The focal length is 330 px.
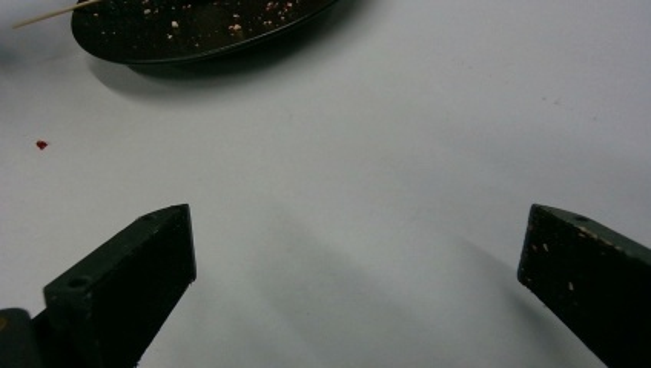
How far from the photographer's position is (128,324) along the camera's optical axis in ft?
0.202

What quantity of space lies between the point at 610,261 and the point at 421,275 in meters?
0.054

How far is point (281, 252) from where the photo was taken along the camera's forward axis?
122mm

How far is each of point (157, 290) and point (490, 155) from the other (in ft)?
0.400

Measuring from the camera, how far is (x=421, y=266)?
0.110 m

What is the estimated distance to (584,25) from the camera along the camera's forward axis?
16.4cm

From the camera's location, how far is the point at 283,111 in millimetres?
165

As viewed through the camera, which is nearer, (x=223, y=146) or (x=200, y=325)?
(x=200, y=325)

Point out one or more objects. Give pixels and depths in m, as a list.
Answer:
- small red crumb [40, 143]: 0.182 m

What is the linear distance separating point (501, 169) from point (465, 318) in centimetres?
5.9

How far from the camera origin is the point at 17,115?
202mm

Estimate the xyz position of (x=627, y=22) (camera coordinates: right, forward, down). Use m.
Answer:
(0.145, 0.160, -0.078)

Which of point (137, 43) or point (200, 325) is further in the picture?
point (137, 43)

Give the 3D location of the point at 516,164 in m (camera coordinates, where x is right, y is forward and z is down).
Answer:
(0.073, 0.126, -0.007)

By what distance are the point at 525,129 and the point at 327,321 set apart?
0.108 meters

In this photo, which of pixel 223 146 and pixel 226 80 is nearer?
pixel 223 146

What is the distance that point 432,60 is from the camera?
0.551ft

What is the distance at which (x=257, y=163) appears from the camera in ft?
0.486
